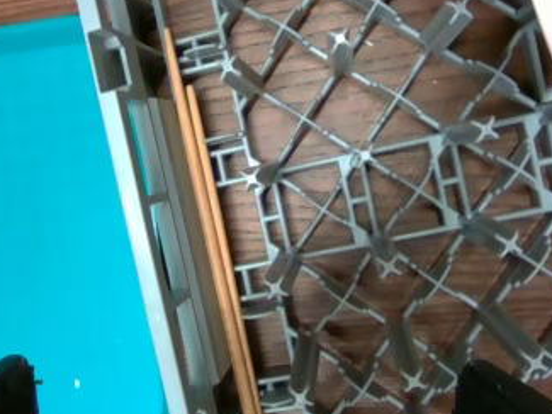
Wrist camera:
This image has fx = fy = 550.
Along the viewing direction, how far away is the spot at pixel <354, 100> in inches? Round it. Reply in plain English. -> The spot at pixel <354, 100> lies at roughly 13 inches from the camera.
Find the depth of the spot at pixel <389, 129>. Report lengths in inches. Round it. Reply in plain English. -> Relative to the camera, the spot at pixel <389, 129> sits at a depth of 13 inches.
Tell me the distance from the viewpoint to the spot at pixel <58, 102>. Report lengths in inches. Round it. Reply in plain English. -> From the viewpoint of this photo, the spot at pixel <58, 102> is 14 inches away.
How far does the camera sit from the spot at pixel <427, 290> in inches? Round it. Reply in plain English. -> The distance from the camera to the spot at pixel <427, 290> comes out to 13 inches.
